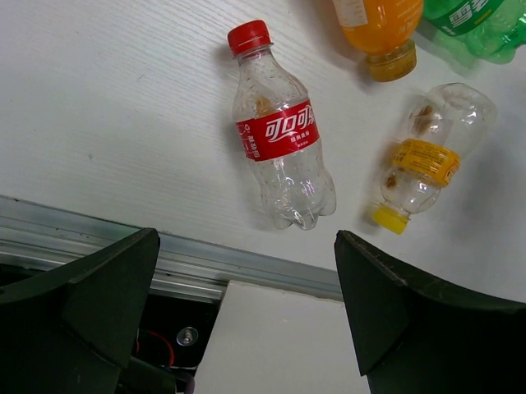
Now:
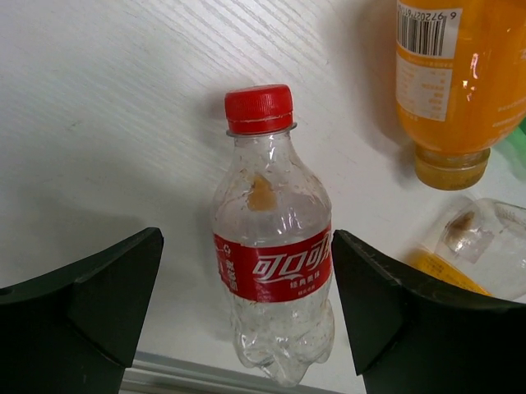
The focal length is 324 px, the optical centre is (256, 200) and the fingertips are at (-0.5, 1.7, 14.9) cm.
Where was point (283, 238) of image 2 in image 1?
[279, 107]
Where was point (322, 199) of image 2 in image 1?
[298, 84]
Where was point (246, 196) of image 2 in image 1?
[251, 88]
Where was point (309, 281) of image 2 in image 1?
[303, 137]
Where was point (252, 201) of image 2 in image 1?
[256, 91]
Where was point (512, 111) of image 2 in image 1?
[406, 4]
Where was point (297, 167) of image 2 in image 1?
[278, 67]
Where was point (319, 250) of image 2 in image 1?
[304, 116]
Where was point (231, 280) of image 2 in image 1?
[254, 150]
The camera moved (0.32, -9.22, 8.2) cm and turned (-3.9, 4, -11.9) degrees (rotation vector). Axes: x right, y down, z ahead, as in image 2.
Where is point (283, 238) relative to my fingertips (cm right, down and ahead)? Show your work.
In image 1: (279, 107)
Lens distortion: small
With the camera's turn undone = (279, 107) rotated by (3.9, -4, 11.9) degrees = (278, 88)
Parallax in y = 88 - 238 = -150 px
Pixels from centre = 88 - 200 = -112 px
Depth = (focal length × move down - pixels from centre × move ahead) / parallax = (324 × (-9.22) - (-112) × 8.2) / (-150) = (-2987.28 - (-918.4)) / (-150) = -2068.88 / (-150) = 13.8 cm
Right of the camera = (x - centre x) × depth / focal length = (283 - 256) × 13.8 / 324 = 1.2 cm
Down from the camera = (y - centre y) × depth / focal length = (238 - 200) × 13.8 / 324 = 1.6 cm
Offset = (right, down, depth) - fingertips = (1.2, 1.6, 13.8) - (-0.5, 1.7, 14.9) = (1.7, -0.1, -1.1) cm
Between the fingers? yes
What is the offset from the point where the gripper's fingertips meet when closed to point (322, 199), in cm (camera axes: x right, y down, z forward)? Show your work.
In image 1: (298, 84)
Lens distortion: small
With the camera's turn undone = (298, 84) rotated by (3.9, -4, 11.9) degrees = (302, 69)
Parallax in y = 69 - 199 = -130 px
Pixels from centre = 69 - 200 = -131 px
Depth = (focal length × move down - pixels from centre × move ahead) / parallax = (324 × (-9.22) - (-131) × 8.2) / (-130) = (-2987.28 - (-1074.2)) / (-130) = -1913.08 / (-130) = 14.7 cm
Right of the camera = (x - centre x) × depth / focal length = (322 - 256) × 14.7 / 324 = 3.0 cm
Down from the camera = (y - centre y) × depth / focal length = (199 - 200) × 14.7 / 324 = 0.0 cm
Offset = (right, down, depth) - fingertips = (3.0, 0.0, 14.7) - (-0.5, 1.7, 14.9) = (3.5, -1.7, -0.2) cm
Between the fingers? maybe
